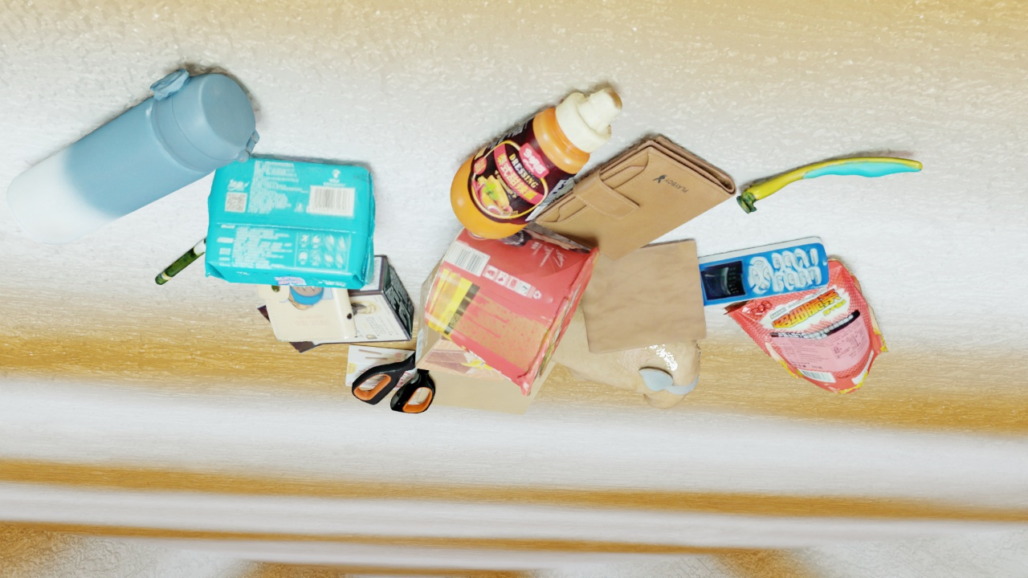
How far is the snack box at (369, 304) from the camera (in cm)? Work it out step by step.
Endpoints: (386, 256), (294, 348)
True size ≈ 13.3 cm
Size in pixels = sqrt((386 - 294)^2 + (348 - 256)^2) = 130 px
Focal length ≈ 740 px
Distance = focal length * true size / size in pixels = 740 * 13.3 / 130 = 75.7 cm
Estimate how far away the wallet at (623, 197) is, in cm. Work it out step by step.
Endpoints: (535, 221), (735, 186)
True size ≈ 16.6 cm
Size in pixels = sqrt((735 - 535)^2 + (221 - 186)^2) = 203 px
Distance = focal length * true size / size in pixels = 740 * 16.6 / 203 = 60.5 cm
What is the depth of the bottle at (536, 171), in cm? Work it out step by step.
Endpoints: (464, 229), (609, 86)
True size ≈ 14.7 cm
Size in pixels = sqrt((609 - 464)^2 + (229 - 86)^2) = 204 px
Distance = focal length * true size / size in pixels = 740 * 14.7 / 204 = 53.3 cm
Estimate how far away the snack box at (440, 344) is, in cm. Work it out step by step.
Endpoints: (438, 263), (505, 380)
True size ≈ 13.3 cm
Size in pixels = sqrt((505 - 438)^2 + (380 - 263)^2) = 135 px
Distance = focal length * true size / size in pixels = 740 * 13.3 / 135 = 72.9 cm
